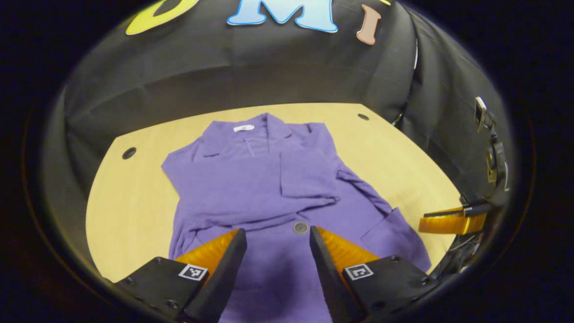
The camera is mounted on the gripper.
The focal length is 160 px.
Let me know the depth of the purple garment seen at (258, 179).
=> Roughly 0.255 metres
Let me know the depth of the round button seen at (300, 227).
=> Roughly 0.215 metres
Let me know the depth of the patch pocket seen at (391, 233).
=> Roughly 0.210 metres
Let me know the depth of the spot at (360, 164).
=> Roughly 0.348 metres
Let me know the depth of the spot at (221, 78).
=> Roughly 0.385 metres
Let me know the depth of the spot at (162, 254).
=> Roughly 0.141 metres
